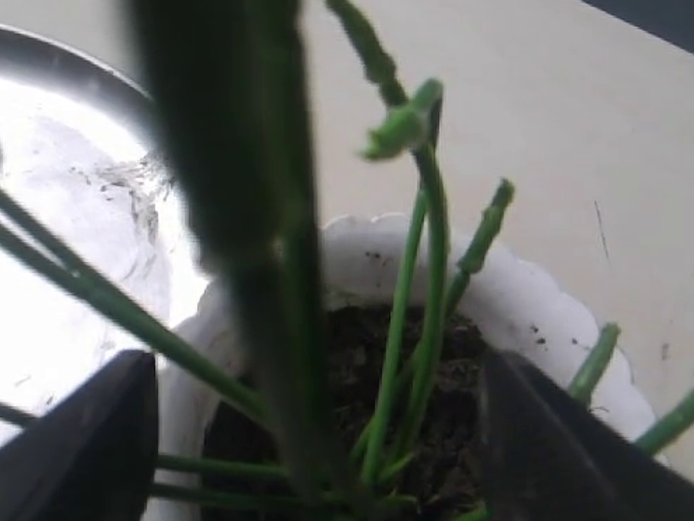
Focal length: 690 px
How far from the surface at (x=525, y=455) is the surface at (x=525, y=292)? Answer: 95 millimeters
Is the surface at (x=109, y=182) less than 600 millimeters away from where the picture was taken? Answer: Yes
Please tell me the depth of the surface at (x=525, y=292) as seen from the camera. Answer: 190 millimeters
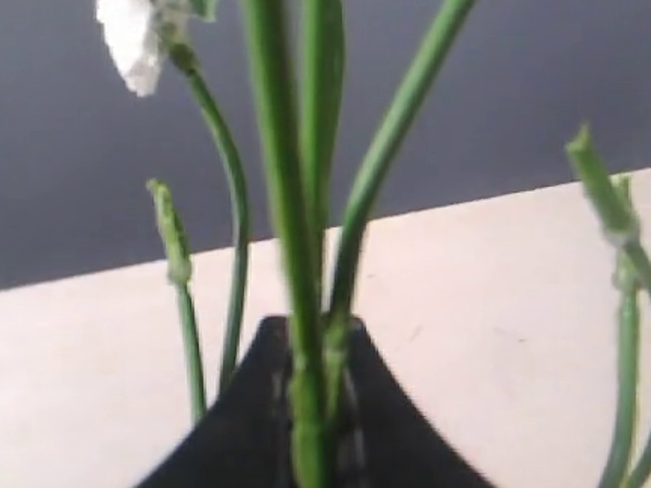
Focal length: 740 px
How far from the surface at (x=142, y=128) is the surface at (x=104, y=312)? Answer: 405 millimeters
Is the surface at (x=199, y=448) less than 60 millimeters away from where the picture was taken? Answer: No
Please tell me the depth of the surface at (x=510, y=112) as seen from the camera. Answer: 821 millimeters
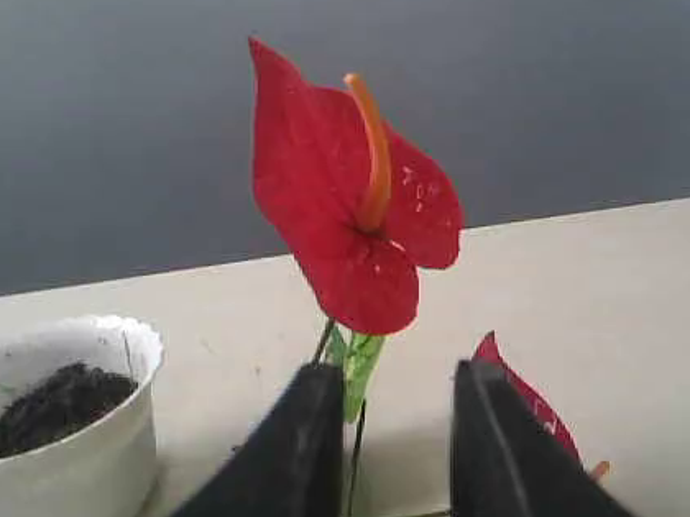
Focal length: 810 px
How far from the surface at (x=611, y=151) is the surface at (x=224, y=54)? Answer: 497 millimeters
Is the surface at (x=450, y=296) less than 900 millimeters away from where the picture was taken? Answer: Yes
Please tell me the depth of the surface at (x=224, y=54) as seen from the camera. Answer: 966 millimeters
